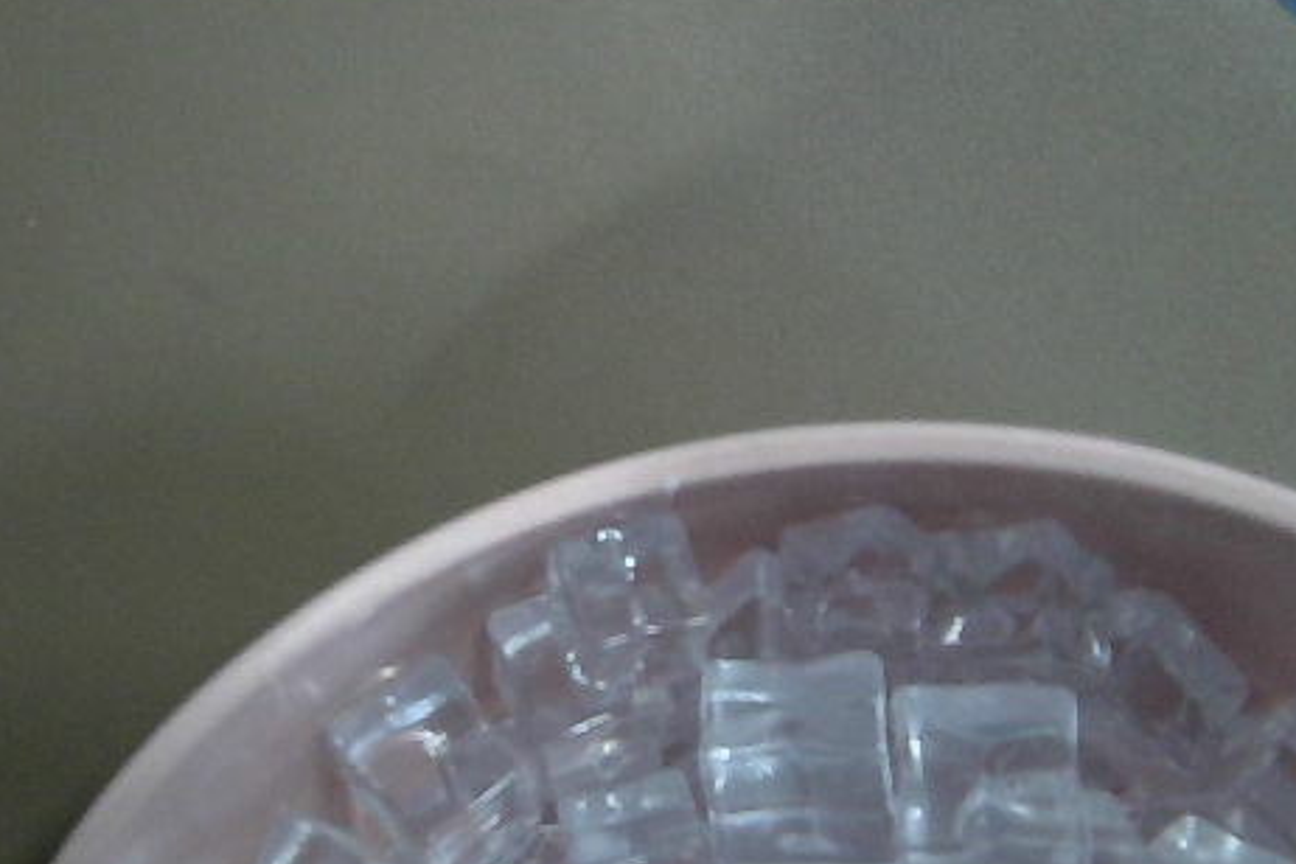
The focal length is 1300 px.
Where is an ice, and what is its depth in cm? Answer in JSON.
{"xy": [792, 727], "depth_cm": 16.8}
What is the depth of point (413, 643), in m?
0.18
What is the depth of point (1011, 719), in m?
0.17
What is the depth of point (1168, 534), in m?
0.15
